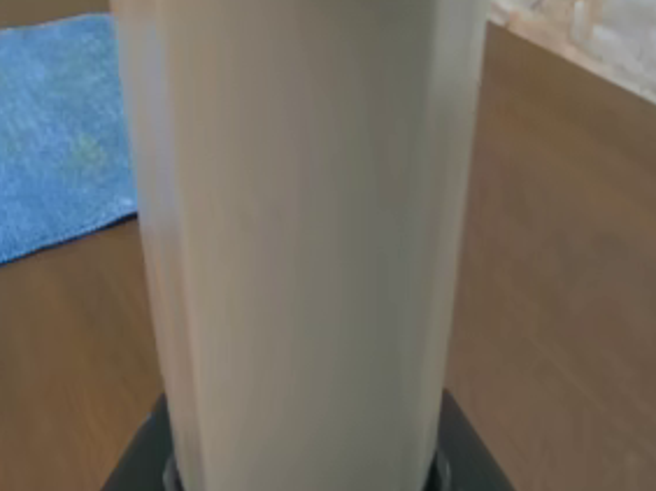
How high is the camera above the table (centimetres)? 24.9
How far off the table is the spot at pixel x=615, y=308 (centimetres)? 0.0
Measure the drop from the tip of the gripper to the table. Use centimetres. 16.7
